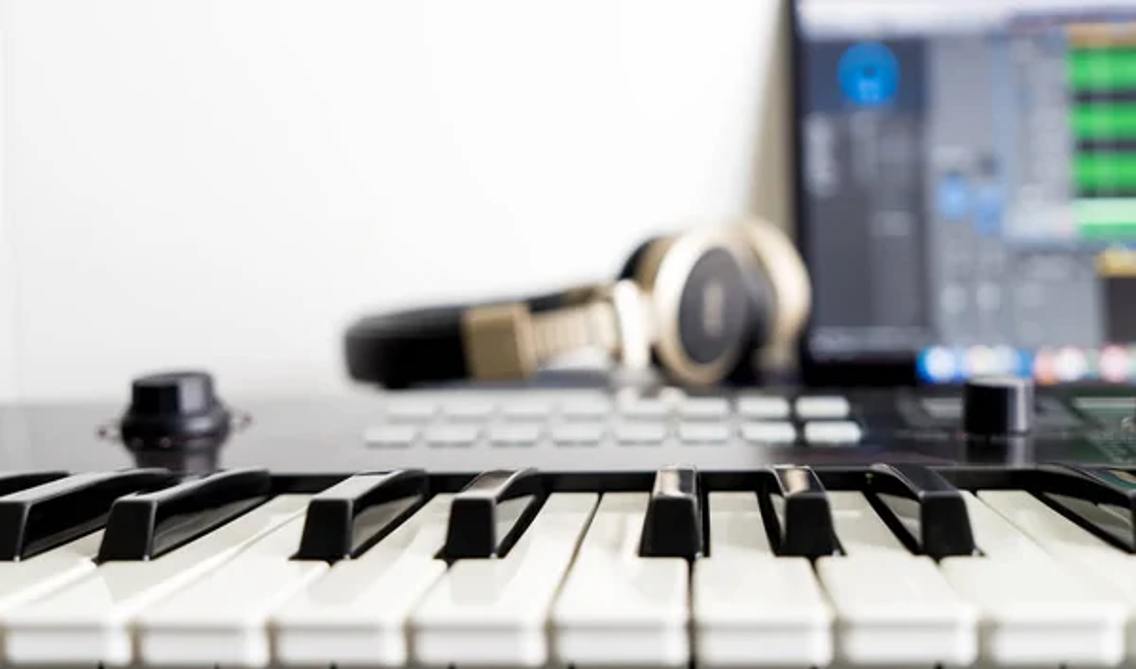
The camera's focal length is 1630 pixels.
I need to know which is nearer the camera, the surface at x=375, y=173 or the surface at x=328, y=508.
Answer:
the surface at x=328, y=508
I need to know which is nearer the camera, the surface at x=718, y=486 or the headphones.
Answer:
the surface at x=718, y=486
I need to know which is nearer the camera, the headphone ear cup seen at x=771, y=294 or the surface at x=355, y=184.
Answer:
the headphone ear cup seen at x=771, y=294
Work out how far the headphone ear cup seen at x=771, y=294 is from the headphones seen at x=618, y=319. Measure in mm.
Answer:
78 mm
